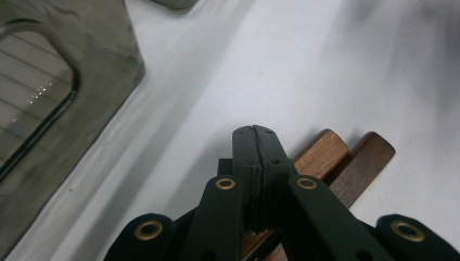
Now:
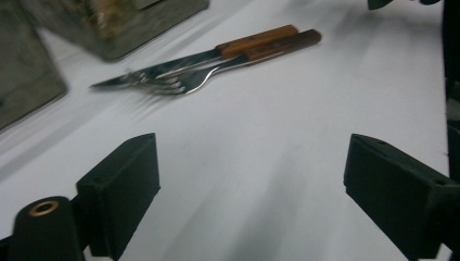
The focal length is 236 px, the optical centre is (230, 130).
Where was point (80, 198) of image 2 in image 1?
on the gripper
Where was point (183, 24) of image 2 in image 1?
[84, 168]
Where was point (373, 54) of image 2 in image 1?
out of view
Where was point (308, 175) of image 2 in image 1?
out of view
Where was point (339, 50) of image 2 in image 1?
[426, 170]
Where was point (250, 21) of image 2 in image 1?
[238, 108]
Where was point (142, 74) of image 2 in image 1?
out of view
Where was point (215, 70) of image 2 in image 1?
out of view
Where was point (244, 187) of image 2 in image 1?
out of view
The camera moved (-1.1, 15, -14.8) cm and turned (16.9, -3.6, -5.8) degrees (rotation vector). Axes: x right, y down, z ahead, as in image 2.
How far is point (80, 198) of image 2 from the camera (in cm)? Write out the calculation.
Match in image 1: it moves with the camera, so can't triangulate
Estimated depth ~ 6.3 cm
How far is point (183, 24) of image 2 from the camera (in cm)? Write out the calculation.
Match in image 1: (84, 168)
Lens distortion: small
Without the rotation = (84, 168) rotated by (-16.9, 3.6, 5.8) degrees = (86, 226)
Disparity in y = 226 - 24 = 202 px
Pixels from centre = 226 - 130 = 96 px
Depth = (focal length * move down - pixels from centre * move ahead) / disparity = (236 * 15 - 96 * (-14.8)) / 202 = (3540 - (-1420.8)) / 202 = 4960.8 / 202 = 24.6 cm
